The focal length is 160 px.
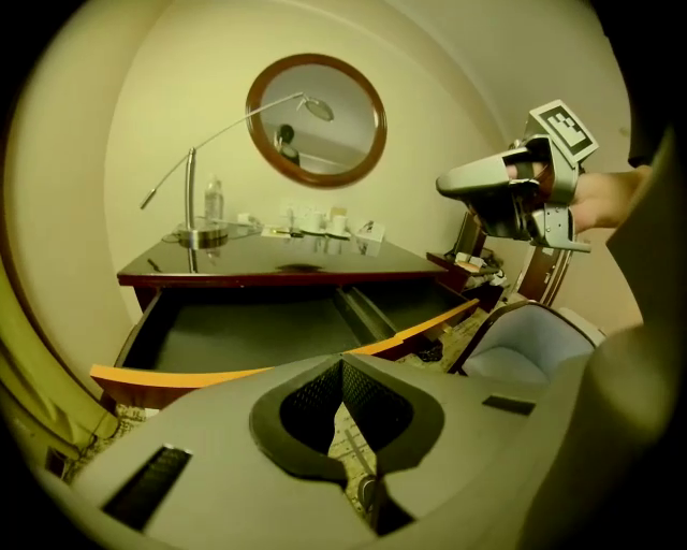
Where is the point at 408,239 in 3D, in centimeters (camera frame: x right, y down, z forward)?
(57.9, -27.7, 126.5)

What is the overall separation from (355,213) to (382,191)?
0.815ft

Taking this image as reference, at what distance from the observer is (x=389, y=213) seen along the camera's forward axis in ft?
3.563

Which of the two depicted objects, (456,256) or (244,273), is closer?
(244,273)

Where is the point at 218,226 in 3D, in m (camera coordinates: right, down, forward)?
(-0.417, -0.162, 0.483)

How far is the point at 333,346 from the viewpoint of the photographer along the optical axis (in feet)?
1.059

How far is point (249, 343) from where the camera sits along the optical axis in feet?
0.902

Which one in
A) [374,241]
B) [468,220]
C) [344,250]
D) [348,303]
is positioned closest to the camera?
[348,303]

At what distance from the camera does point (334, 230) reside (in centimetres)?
86.3

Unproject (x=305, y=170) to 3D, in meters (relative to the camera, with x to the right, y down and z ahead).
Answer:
(-0.168, -0.528, 0.751)

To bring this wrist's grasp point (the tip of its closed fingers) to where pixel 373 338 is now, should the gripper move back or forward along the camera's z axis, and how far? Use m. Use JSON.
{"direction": "forward", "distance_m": 0.198}

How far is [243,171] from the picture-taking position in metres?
0.637

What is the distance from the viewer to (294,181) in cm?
75.9

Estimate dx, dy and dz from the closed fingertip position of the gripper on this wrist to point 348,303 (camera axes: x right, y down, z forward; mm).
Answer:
(17, 22, 284)

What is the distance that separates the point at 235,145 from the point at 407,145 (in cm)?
106.7

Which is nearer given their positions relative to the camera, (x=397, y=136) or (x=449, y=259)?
(x=397, y=136)

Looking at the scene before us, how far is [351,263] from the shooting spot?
1.641 feet

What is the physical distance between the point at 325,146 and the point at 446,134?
1157 mm

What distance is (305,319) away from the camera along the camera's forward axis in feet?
1.231

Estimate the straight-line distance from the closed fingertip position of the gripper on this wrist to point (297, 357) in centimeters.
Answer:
21.7

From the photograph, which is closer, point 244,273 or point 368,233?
point 244,273

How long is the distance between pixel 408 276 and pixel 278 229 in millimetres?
588

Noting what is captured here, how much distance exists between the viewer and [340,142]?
757 mm

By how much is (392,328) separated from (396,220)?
1012 millimetres

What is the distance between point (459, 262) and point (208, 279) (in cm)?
157.4

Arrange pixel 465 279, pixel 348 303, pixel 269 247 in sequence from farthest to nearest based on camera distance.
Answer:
pixel 465 279
pixel 269 247
pixel 348 303

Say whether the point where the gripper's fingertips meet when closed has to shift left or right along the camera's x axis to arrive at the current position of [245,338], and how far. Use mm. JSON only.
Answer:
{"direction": "left", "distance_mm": 189}
